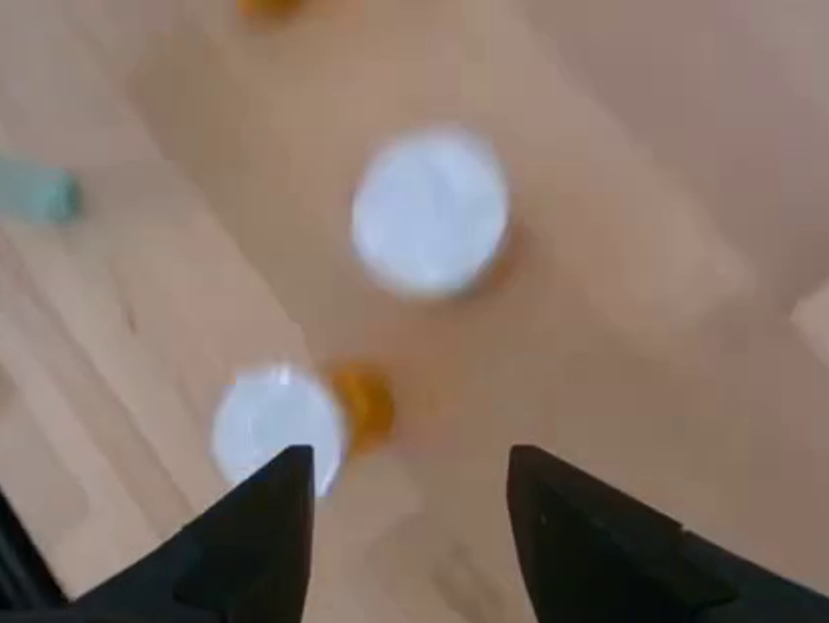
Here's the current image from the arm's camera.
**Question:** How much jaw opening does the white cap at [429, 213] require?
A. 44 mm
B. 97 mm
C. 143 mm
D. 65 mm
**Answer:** A

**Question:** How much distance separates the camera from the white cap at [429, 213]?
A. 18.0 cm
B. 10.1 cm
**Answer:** A

